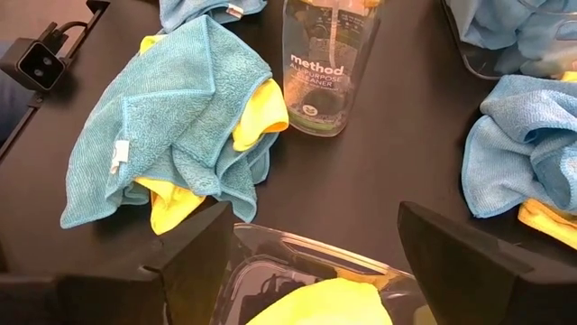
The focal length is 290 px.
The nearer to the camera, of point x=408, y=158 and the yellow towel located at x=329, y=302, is the yellow towel located at x=329, y=302.
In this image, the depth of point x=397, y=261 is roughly 28.5 cm.
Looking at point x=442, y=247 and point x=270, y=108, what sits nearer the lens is point x=442, y=247.
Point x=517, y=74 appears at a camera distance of 36.8 cm.
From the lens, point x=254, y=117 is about 29.3 cm away.
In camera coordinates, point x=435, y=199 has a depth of 31.2 cm.
